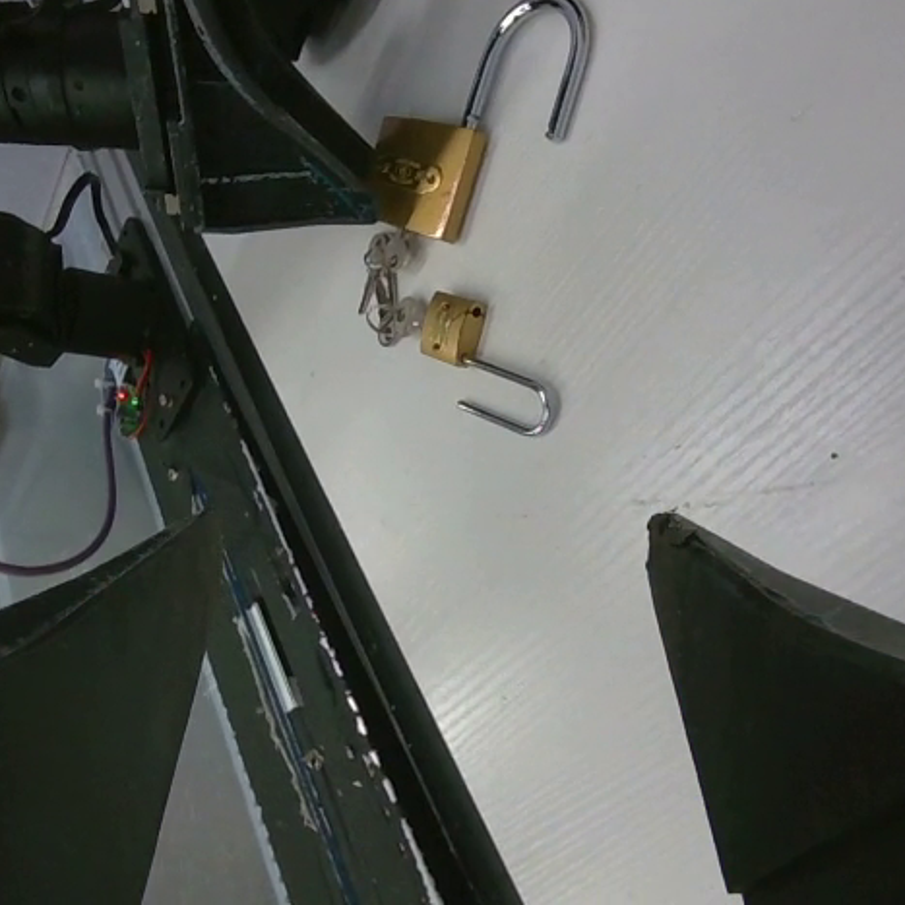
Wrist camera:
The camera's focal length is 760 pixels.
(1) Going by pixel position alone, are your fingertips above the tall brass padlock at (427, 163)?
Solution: No.
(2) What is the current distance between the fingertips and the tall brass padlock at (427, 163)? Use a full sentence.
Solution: The gap between the jaw tips and the tall brass padlock at (427, 163) is about 24.8 cm.
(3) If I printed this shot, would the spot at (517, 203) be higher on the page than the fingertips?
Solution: Yes.
